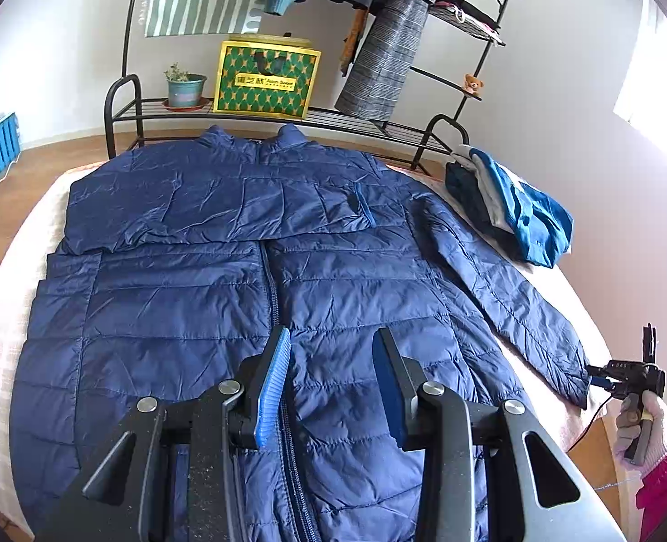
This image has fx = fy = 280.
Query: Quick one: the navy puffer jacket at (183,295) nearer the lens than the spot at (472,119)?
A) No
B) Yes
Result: B
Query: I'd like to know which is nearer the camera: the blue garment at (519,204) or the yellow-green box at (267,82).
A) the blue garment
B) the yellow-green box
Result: A
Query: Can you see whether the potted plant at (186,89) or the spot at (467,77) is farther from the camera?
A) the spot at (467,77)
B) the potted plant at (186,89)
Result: A
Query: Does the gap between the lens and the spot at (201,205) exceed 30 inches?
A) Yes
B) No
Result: B
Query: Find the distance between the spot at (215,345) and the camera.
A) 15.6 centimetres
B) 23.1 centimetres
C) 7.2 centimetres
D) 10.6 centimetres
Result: B
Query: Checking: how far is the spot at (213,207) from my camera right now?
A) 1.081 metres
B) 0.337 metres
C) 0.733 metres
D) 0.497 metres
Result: B
